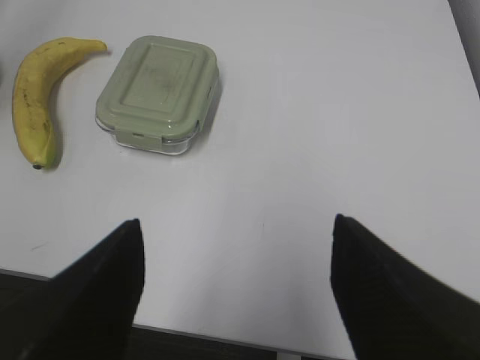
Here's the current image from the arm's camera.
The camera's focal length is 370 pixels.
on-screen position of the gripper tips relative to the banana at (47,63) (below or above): below
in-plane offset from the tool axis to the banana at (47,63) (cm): left: 20.9 / up: 0.5
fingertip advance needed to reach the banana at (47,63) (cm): 33.7
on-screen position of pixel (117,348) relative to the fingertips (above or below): below
